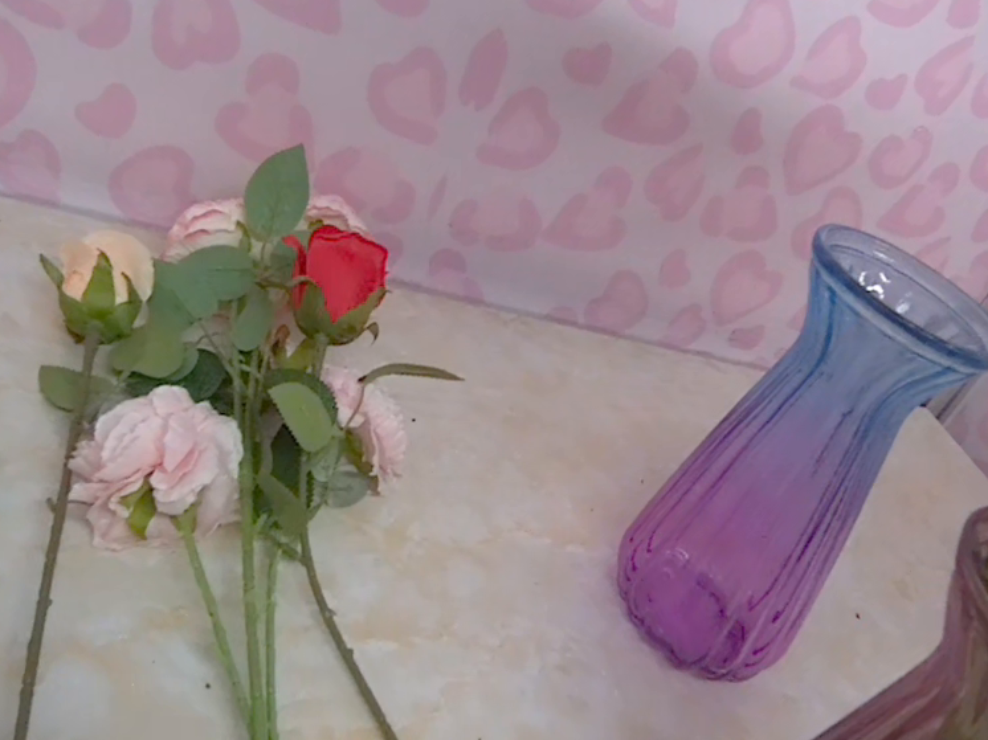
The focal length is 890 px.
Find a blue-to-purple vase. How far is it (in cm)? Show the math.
Location: (792, 467)
Edges: (650, 643), (931, 269)
Size in pixels = sqrt((931 - 650)**2 + (643 - 269)**2) = 468 px
True size ~ 23.1 cm
Depth = focal length * true size / size in pixels = 890 * 23.1 / 468 = 43.9 cm
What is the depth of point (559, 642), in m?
0.463
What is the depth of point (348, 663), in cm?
39.7
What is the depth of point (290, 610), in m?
0.408
